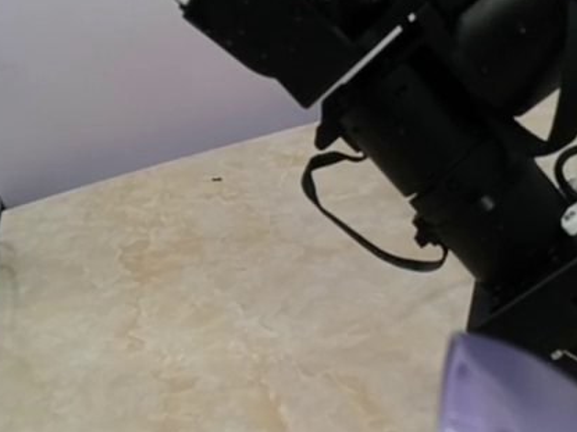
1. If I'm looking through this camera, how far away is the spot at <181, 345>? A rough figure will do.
18 in.
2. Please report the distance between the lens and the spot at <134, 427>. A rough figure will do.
15 in.
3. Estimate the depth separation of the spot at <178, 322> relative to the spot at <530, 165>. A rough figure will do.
7 in.
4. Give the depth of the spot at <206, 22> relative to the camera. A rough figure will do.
12 in.
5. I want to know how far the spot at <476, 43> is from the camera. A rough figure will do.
10 in.
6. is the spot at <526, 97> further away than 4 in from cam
Yes.
